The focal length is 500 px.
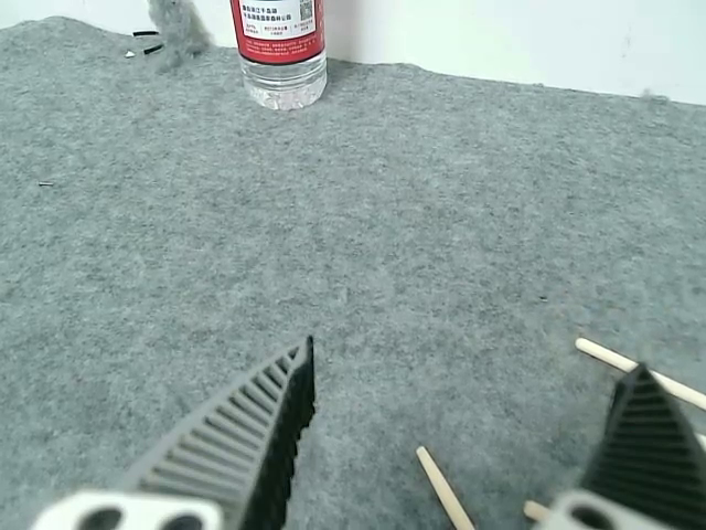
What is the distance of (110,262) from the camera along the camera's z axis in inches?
10.36

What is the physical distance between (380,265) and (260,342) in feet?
0.241

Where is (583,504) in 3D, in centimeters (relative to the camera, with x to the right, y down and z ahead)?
(3.1, 3.2, 6.6)

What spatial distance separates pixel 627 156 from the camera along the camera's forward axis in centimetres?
32.3

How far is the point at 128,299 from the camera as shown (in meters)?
0.246

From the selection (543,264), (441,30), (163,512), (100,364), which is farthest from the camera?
(441,30)

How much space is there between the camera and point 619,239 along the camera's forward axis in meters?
0.272

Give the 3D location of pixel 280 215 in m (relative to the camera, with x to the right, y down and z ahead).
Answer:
(-0.040, -0.028, 0.286)

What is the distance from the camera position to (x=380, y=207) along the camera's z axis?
0.954 ft

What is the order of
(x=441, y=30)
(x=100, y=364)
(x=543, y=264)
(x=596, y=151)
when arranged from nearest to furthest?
(x=100, y=364), (x=543, y=264), (x=596, y=151), (x=441, y=30)

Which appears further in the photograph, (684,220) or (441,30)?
(441,30)

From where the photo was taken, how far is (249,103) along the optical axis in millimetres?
370

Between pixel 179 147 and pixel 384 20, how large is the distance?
0.183m

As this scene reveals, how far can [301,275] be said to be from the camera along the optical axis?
0.255m

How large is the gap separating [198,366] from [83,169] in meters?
0.176

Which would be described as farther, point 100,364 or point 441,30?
point 441,30

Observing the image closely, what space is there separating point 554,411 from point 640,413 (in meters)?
0.118

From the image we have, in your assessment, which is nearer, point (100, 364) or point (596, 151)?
point (100, 364)

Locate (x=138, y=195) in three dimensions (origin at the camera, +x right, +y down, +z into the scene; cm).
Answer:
(-12.7, -4.1, 29.9)

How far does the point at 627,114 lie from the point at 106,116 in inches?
14.62

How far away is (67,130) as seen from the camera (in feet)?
1.139

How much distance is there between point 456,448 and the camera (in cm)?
19.5

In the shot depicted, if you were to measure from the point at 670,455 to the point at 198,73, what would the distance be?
407mm
